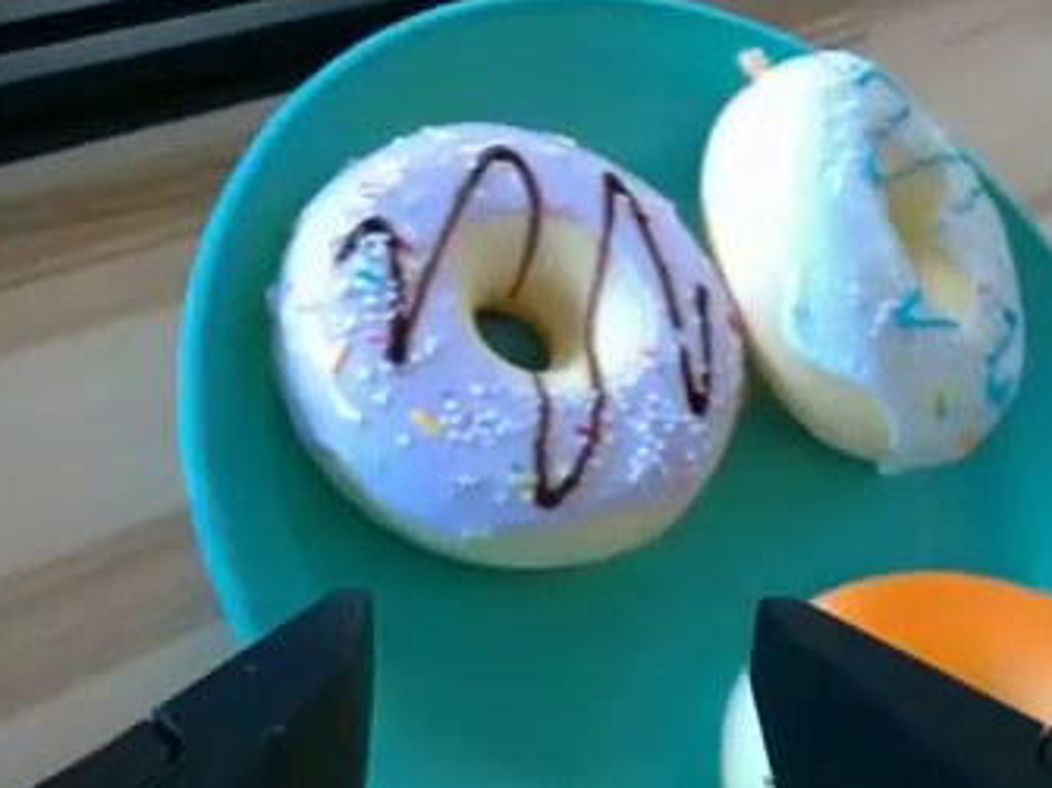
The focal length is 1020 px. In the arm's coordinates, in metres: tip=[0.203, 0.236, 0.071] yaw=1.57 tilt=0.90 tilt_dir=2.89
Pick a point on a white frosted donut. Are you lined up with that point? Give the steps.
White frosted donut: pixel (526, 466)
Going straight down, the gripper lands at: (457, 764)
Error right in the image ≈ 0.004 m
Error up in the image ≈ 0.040 m
Image right, in the arm's axes = (cos(yaw), sin(yaw)) = (cos(1.57), sin(1.57)) = (0.001, 1.000)
Image up, in the arm's axes = (-sin(yaw), cos(yaw)) = (-1.000, 0.001)
Move = error right · image right + error up · image up = 0.004 · (0.001, 1.000) + 0.040 · (-1.000, 0.001) = (-0.040, 0.004) m
New position = tip + move = (0.203, 0.236) + (-0.040, 0.004) = (0.163, 0.240) m
Length of the move = √((-0.040)² + 0.004²) = 0.040 m
Lined up (within 0.02 m)? 0.040 ≥ 0.02, so no
